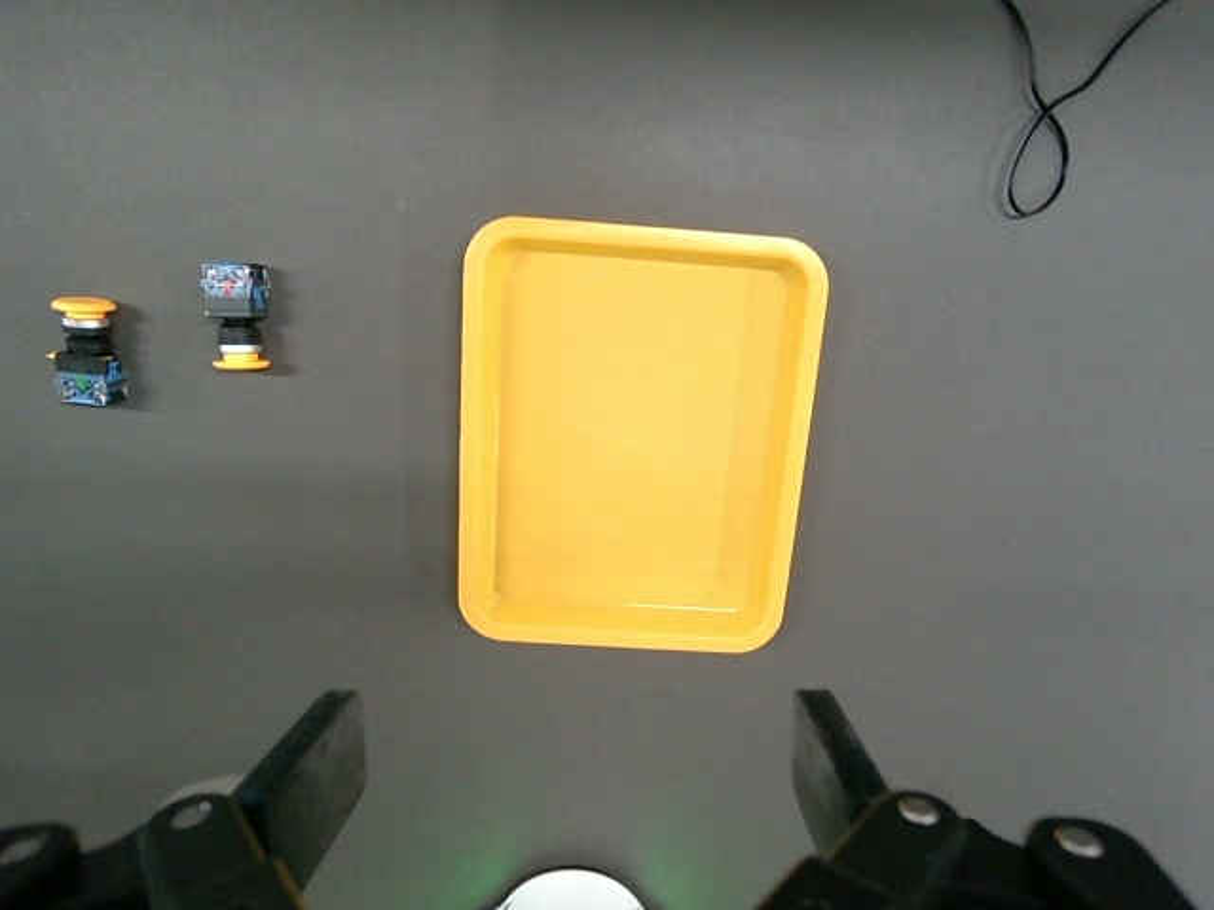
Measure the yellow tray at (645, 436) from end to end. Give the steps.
Real span ≈ 33.2 cm
Edge pixels: (617, 646), (649, 228)
Span in pixels = sqrt((649 - 617)^2 + (646 - 228)^2) = 419 px
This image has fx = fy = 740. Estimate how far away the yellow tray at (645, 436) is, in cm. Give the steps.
Depth = focal length * real span / span in pixels = 740 * 33.2 / 419 = 58.6 cm
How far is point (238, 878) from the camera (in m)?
0.09
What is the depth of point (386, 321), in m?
0.56
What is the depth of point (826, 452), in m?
0.60
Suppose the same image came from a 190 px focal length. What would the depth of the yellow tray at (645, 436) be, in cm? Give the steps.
Depth = focal length * real span / span in pixels = 190 * 33.2 / 419 = 15.1 cm
